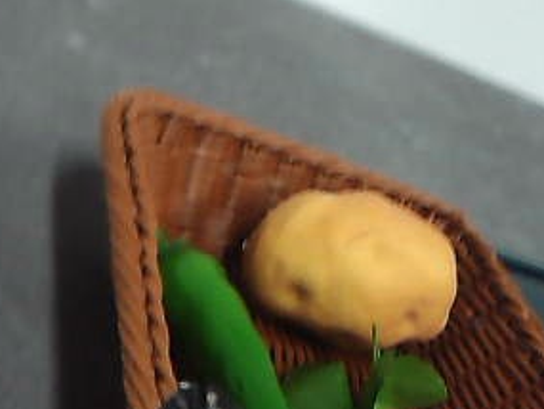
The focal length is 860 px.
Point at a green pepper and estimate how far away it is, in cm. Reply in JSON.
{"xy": [212, 329], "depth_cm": 29.8}
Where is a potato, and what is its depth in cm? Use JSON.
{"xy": [344, 262], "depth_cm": 33.5}
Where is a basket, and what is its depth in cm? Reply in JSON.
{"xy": [195, 172], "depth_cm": 37.7}
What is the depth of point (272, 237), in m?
0.346
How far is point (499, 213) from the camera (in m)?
0.624
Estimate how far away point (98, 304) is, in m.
0.343
